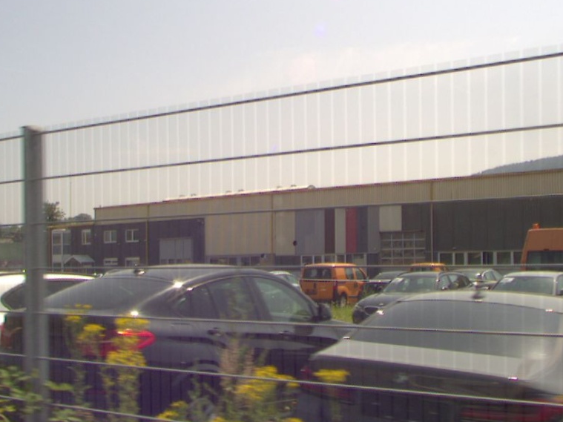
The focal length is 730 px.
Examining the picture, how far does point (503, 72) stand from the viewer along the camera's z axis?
2.29 meters

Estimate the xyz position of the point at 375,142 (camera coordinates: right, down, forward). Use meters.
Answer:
(0.32, -0.22, 2.54)

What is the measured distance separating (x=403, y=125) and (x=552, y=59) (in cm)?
46

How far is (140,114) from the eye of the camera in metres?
3.02

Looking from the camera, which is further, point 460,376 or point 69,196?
point 460,376

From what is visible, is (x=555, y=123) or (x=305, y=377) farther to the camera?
(x=305, y=377)

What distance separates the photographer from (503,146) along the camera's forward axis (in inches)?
89.6

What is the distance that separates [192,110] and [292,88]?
452mm

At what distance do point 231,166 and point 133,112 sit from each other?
17.3 inches

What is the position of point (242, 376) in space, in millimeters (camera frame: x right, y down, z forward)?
(-252, 1006, 4547)

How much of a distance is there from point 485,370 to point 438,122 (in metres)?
2.00

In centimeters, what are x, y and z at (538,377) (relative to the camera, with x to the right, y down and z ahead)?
(139, 88, 405)

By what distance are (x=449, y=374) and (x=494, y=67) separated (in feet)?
7.48

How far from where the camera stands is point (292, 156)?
2620 mm

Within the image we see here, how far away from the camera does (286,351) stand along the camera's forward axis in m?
2.70

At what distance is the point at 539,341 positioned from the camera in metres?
2.18

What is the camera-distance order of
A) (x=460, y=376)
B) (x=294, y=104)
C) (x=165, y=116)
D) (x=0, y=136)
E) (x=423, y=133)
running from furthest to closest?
(x=460, y=376)
(x=0, y=136)
(x=165, y=116)
(x=294, y=104)
(x=423, y=133)

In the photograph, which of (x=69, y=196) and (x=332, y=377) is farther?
(x=332, y=377)

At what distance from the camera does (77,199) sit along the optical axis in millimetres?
3165

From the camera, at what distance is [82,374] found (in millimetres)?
4381

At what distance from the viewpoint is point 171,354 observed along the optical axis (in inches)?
113

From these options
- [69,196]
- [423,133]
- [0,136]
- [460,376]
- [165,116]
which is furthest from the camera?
[460,376]

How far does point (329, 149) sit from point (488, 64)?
564 millimetres
